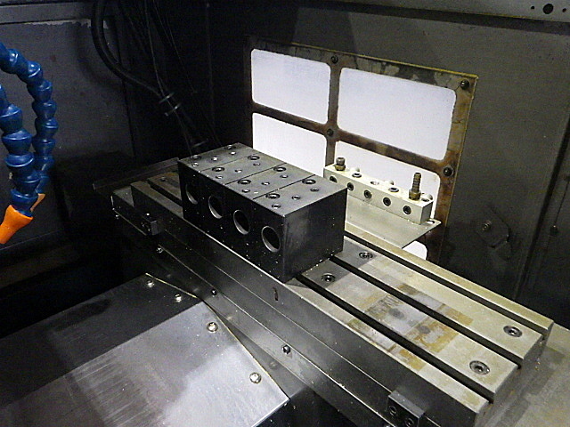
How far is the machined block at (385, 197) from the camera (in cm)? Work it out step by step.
Edge pixels: (323, 175), (431, 212)
Physical size ≈ 15.0 cm
Apparent size = √((431 - 323)² + (212 - 175)²) = 114 px
Focal length ≈ 460 px
Distance = focal length × physical size / apparent size = 460 × 15.0 / 114 = 60.5 cm
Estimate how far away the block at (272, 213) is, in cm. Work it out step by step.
Edge pixels: (178, 177), (343, 245)
Physical size ≈ 19.9 cm
Apparent size = √((343 - 178)² + (245 - 177)²) = 178 px
Distance = focal length × physical size / apparent size = 460 × 19.9 / 178 = 51.4 cm
